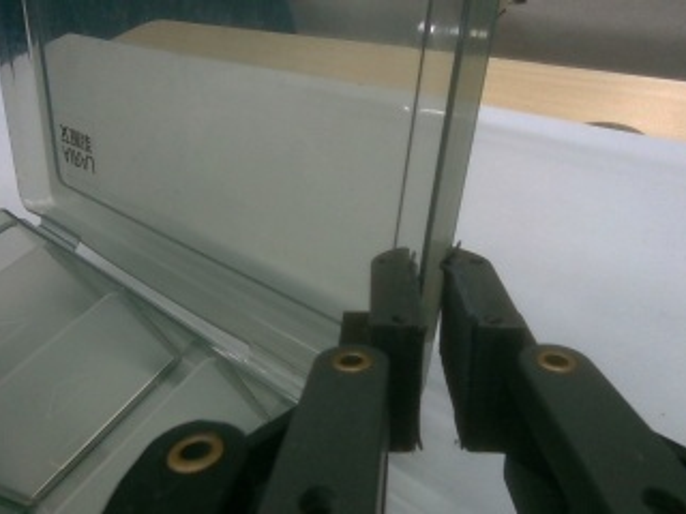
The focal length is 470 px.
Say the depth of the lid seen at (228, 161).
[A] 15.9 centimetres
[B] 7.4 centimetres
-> [A]
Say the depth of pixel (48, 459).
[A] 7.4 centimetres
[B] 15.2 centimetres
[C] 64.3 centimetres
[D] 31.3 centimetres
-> [B]
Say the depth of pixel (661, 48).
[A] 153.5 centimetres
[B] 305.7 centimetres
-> [A]
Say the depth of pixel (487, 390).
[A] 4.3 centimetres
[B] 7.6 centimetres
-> [B]
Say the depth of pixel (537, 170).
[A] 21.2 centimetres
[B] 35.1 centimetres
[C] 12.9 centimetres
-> [A]
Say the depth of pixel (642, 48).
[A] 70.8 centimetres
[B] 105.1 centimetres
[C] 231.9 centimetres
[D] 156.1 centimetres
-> [D]
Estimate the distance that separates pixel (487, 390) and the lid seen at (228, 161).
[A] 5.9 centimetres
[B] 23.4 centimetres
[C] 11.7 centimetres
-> [C]
